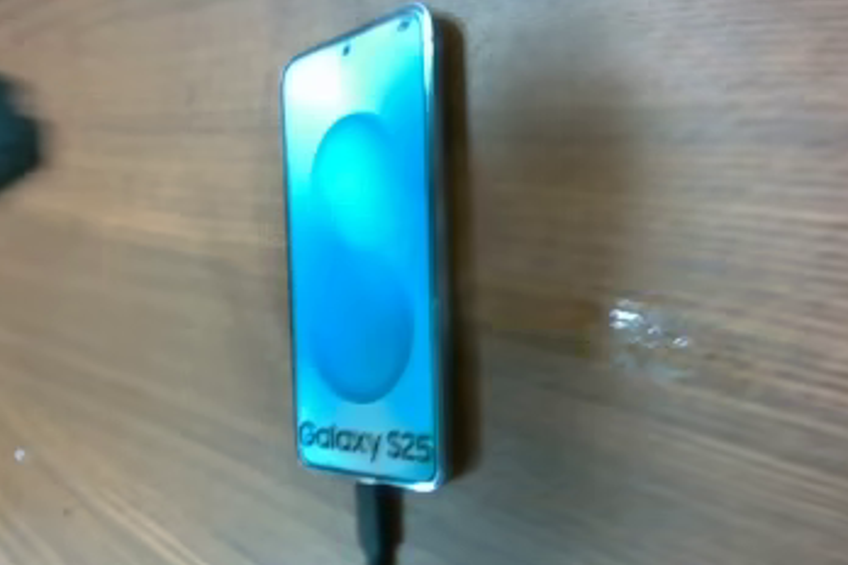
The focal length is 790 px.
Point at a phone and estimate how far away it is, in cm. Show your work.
Position in the image: (361, 98)
Edge pixels: (359, 29), (376, 480)
Size in the image = √((376 − 359)² + (480 − 29)²) = 451 px
True size ≈ 14.3 cm
Distance from the camera = focal length × true size ÷ size in the image = 790 × 14.3 ÷ 451 = 25.0 cm
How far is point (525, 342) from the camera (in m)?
0.223
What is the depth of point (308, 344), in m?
0.278
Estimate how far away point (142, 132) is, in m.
0.362
